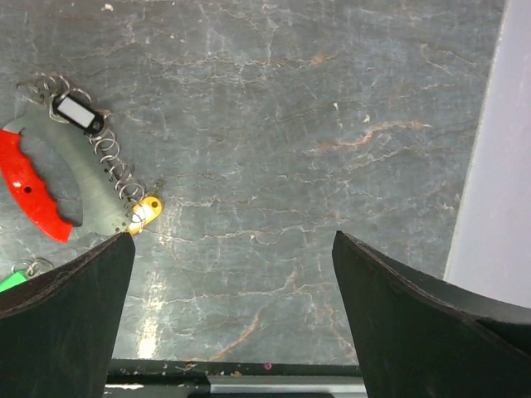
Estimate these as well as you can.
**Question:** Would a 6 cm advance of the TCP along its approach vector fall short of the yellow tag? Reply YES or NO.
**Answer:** YES.

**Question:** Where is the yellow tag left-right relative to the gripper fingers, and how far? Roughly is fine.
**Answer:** 9 cm to the left.

